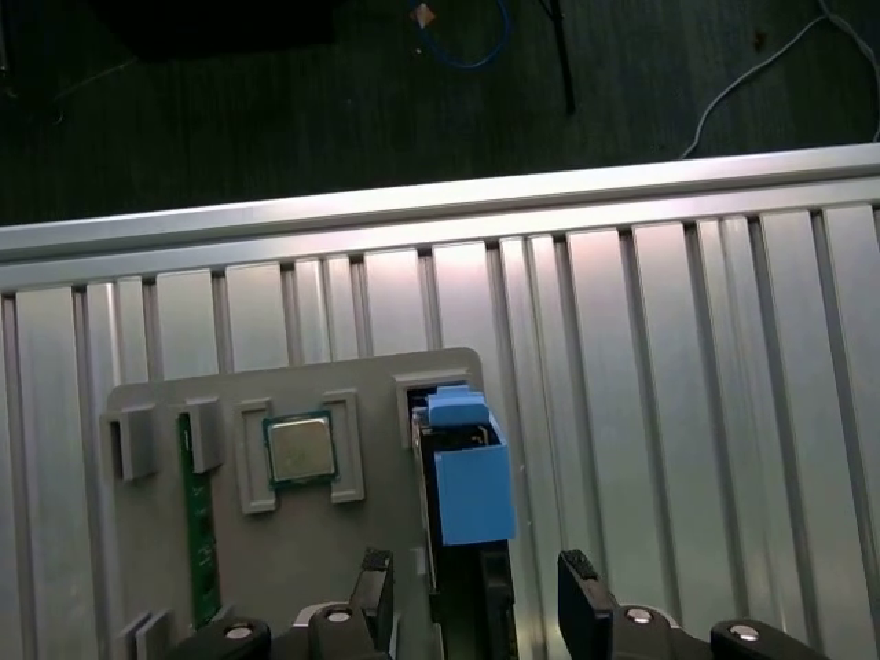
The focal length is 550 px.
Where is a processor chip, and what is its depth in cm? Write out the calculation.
Position in the image: (297, 439)
Edges: (295, 416), (304, 481)
Span in pixels = √((304 - 295)² + (481 - 416)²) = 66 px
Actual span ≈ 3.4 cm
Distance = focal length × actual span / span in pixels = 550 × 3.4 / 66 = 28.3 cm
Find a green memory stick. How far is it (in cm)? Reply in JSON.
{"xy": [197, 484], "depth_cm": 27.7}
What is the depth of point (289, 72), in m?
1.149
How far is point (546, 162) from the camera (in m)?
1.158
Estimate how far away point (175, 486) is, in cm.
29.0
